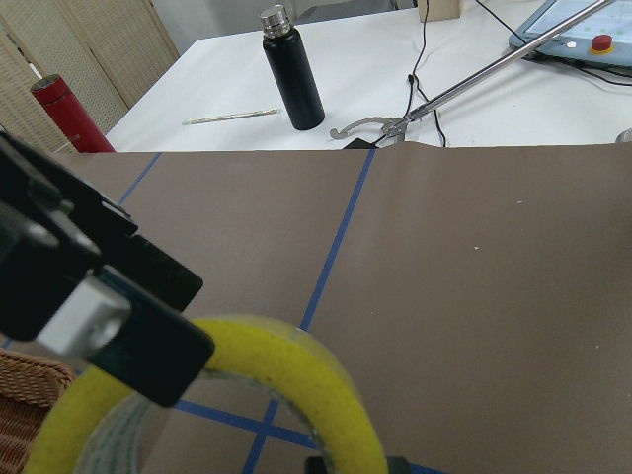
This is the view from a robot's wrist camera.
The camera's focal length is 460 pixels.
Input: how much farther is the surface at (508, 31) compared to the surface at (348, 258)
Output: Approximately 16.4 in.
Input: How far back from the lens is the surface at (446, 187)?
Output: Approximately 22.2 in.
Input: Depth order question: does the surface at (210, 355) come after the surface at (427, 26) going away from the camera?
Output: No.
